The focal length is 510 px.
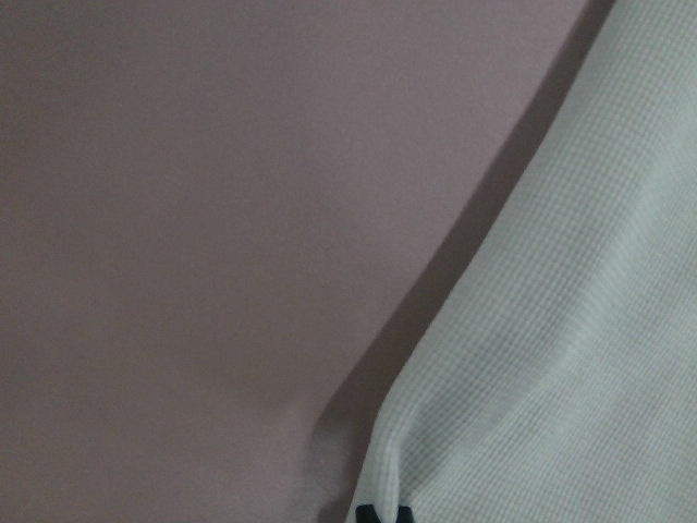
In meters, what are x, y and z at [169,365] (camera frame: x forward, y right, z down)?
(0.157, -0.056, 0.031)

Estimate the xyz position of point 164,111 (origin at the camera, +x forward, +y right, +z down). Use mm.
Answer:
(154, -56, -46)

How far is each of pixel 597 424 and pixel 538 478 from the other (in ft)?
0.095

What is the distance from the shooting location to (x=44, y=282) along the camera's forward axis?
151 millimetres

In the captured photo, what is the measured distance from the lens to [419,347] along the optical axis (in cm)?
16.2

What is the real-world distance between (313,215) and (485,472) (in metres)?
0.102

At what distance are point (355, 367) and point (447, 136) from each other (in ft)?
0.264

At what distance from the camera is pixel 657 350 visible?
181 millimetres

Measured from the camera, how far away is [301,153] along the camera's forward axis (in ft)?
0.522

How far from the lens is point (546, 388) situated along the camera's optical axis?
168 millimetres

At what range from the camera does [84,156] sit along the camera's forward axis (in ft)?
0.496

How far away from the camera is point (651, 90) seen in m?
0.168

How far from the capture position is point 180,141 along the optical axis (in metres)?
0.155

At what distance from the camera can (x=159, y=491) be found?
158 millimetres

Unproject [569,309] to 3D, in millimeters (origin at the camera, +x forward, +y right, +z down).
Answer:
(164, 71, 15)

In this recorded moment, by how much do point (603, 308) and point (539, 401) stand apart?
0.125 feet

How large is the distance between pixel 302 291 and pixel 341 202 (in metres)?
0.031

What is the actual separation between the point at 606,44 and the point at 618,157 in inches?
1.55
